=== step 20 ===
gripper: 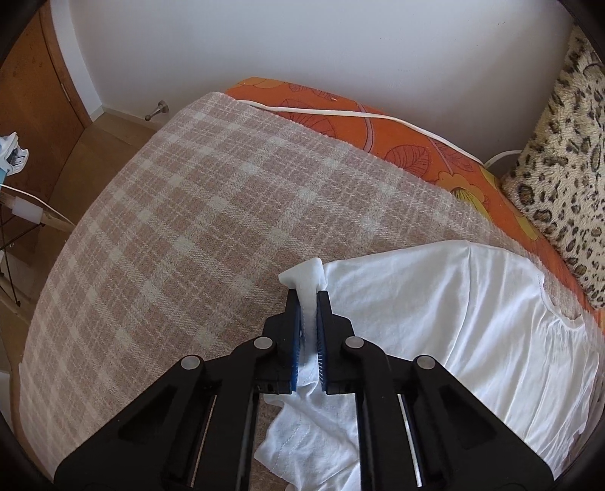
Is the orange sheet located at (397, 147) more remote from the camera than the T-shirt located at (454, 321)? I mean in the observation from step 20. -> Yes.
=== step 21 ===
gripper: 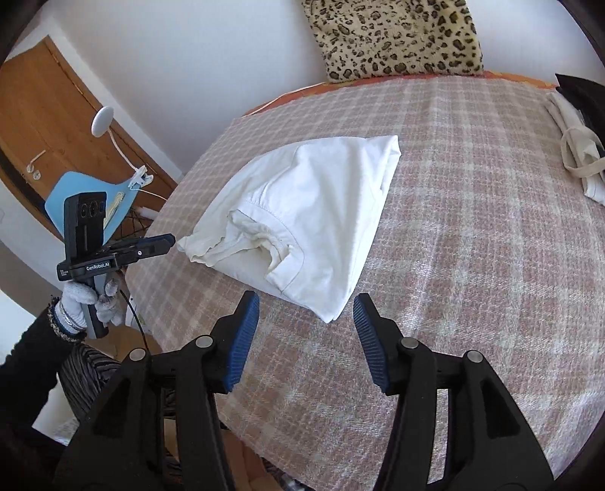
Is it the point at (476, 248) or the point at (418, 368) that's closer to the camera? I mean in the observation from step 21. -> The point at (418, 368) is nearer the lens.
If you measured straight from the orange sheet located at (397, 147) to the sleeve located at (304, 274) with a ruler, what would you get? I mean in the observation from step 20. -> 15.2 cm
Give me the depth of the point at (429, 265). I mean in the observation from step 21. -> Looks like 16.4 cm.
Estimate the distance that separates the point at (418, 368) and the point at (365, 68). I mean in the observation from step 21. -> I get 54.0 cm.
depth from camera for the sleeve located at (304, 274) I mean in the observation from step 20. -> Roughly 12.0 cm from the viewpoint.
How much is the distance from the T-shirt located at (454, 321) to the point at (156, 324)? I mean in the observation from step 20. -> The distance is about 18.1 cm.
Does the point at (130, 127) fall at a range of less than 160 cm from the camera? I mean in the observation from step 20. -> Yes.
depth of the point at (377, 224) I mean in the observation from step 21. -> Depth: 20.4 cm.
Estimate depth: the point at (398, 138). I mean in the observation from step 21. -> Approximately 24.5 cm.
